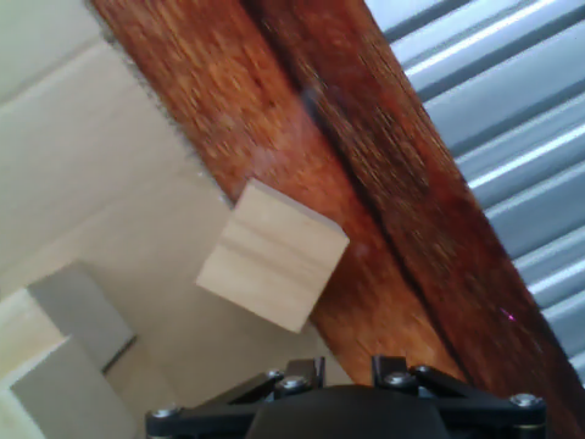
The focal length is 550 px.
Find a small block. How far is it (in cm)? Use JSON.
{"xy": [269, 266], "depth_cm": 28.6}
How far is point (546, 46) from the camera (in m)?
0.317
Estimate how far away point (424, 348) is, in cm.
35.0
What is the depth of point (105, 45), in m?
0.332
